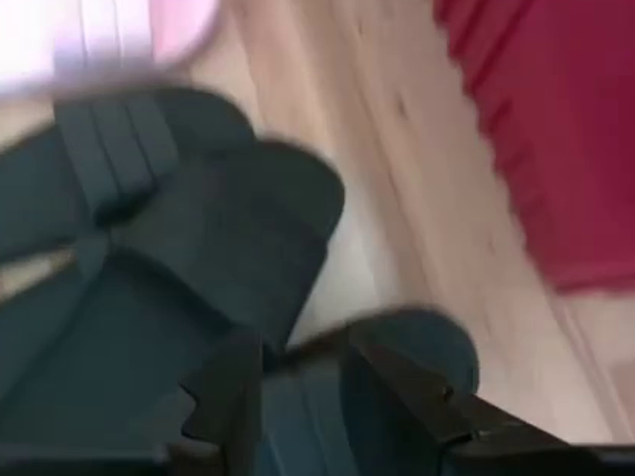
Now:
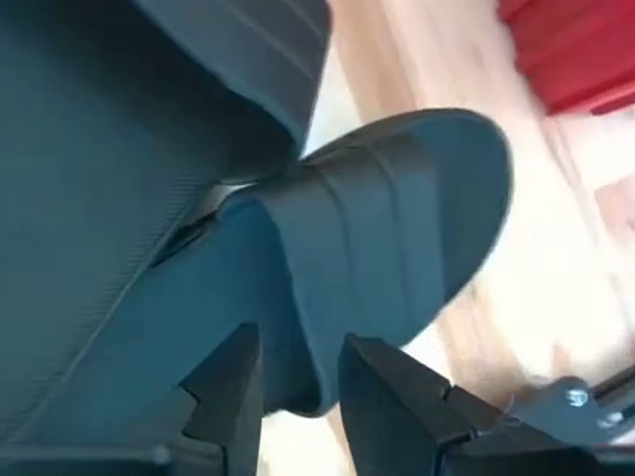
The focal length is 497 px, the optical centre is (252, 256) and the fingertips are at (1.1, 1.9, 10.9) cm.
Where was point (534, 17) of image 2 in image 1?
[534, 216]
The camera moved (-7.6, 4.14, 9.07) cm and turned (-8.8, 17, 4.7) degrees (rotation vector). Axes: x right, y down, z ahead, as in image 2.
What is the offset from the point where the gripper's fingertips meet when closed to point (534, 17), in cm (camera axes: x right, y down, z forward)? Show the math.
Match in image 1: (534, 216)
Lens distortion: small
Without the rotation = (534, 216) rotated by (8.8, -17, -4.7) degrees = (361, 130)
Disparity in x = 361 - 534 = -173 px
Pixels from centre = 361 - 252 = 109 px
Depth = (focal length * move right - pixels from centre * move ahead) / disparity = (497 * (-7.6) - 109 * 9.07) / (-173) = (-3777.2 - 988.63) / (-173) = -4765.83 / (-173) = 27.5 cm
Right of the camera ~ 15.8 cm
Down from the camera ~ -13.4 cm
From the fingertips = (right, down, depth) - fingertips = (15.8, -13.4, 27.5) - (1.1, 1.9, 10.9) = (14.7, -15.3, 16.6) cm
Between the fingers? no
